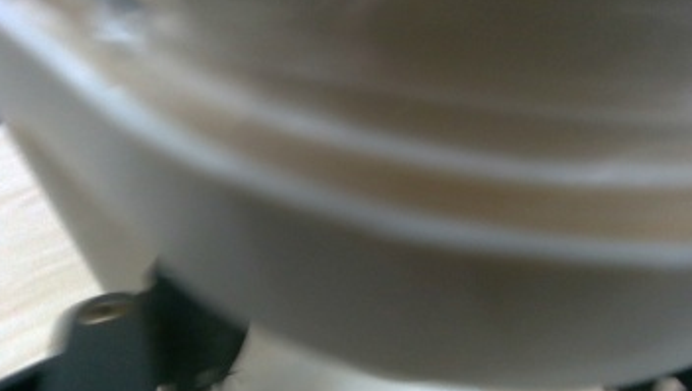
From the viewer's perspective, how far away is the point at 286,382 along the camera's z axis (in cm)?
19.2

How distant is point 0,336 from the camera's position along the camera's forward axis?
221 millimetres

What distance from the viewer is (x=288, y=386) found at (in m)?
0.191

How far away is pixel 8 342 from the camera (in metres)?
0.219

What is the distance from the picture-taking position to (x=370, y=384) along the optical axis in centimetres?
19.5

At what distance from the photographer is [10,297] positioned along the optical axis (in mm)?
239

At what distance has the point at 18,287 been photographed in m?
0.243

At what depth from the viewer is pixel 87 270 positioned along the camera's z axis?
0.252 metres

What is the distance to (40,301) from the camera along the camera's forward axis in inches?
9.33
